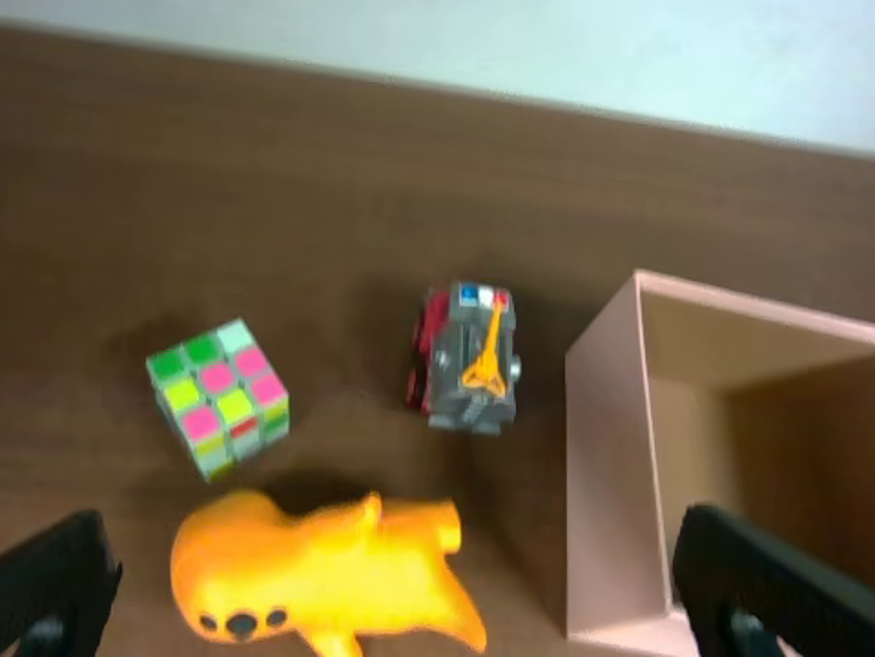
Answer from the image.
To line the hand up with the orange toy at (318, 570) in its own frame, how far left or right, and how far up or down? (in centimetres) Left 3.7 cm, down 14.2 cm.
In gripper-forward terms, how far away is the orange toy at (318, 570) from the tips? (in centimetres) 12.1 cm.
